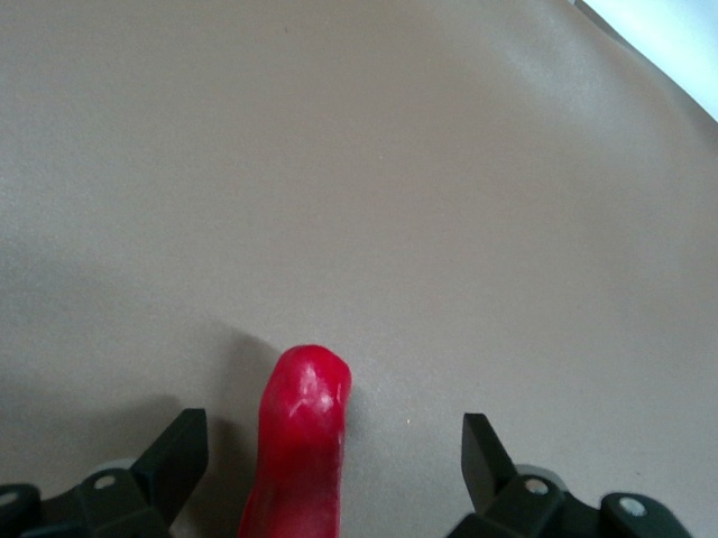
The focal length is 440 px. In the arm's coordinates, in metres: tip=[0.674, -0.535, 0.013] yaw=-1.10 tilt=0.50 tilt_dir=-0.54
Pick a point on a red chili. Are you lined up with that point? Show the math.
Red chili: pixel (293, 503)
Going straight down, the gripper lands at: (335, 438)
Offset right in the image ≈ -0.022 m
Offset up in the image ≈ -0.013 m
Image right, in the arm's axes = (cos(yaw), sin(yaw)) = (cos(-1.10), sin(-1.10)) = (0.454, -0.891)
Image up, in the arm's axes = (-sin(yaw), cos(yaw)) = (0.891, 0.454)
Move = offset right × image right + offset up × image up = -0.022 × (0.454, -0.891) + (-0.013) × (0.891, 0.454) = (-0.022, 0.014) m
Target = tip + move = (0.674, -0.535) + (-0.022, 0.014) = (0.652, -0.521) m
Distance to move = √((-0.022)² + 0.014²) = 0.026 m
Lined up (within 0.02 m)? 0.026 ≥ 0.02, so no
